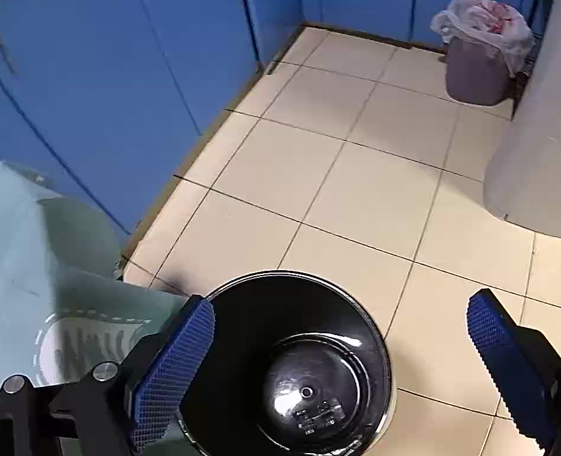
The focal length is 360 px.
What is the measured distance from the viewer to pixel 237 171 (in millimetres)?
1045

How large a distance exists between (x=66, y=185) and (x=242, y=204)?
47.2 centimetres

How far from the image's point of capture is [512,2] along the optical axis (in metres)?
0.810

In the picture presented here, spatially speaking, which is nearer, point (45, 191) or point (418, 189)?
point (45, 191)

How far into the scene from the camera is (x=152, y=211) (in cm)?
100.1

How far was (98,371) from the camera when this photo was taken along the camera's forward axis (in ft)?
0.254

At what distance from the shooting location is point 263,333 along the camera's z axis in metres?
0.517

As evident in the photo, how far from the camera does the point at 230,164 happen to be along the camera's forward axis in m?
1.060

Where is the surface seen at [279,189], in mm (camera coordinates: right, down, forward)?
(-5, -106, 988)

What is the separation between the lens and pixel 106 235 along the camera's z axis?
0.419m

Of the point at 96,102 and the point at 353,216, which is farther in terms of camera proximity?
the point at 353,216

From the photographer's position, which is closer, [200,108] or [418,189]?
[418,189]

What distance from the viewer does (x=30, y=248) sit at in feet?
0.894

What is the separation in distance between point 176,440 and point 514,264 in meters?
0.815

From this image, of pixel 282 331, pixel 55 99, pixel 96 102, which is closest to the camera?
pixel 282 331

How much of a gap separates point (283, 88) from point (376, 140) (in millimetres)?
402

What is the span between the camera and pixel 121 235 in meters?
0.914

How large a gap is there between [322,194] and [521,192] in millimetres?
514

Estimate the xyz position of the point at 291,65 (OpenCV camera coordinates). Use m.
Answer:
(0.027, -0.598, 1.251)

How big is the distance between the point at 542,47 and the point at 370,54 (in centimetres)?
79.9

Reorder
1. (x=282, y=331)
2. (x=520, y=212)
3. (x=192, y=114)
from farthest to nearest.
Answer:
(x=192, y=114), (x=520, y=212), (x=282, y=331)

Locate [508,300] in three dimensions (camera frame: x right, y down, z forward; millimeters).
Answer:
(526, 183, 717)

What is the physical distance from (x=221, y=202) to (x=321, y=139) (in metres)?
0.348
